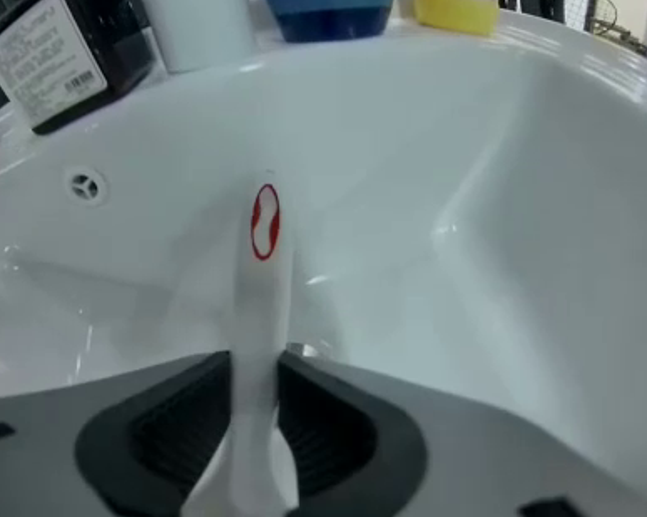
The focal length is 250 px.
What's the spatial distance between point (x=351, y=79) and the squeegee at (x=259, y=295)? about 4.8 in
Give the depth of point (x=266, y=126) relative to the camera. about 4.9 in
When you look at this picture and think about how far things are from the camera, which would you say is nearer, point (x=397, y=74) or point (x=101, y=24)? point (x=101, y=24)
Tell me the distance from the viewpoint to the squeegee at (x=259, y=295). about 4.3 in
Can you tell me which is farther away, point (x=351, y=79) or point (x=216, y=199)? point (x=216, y=199)
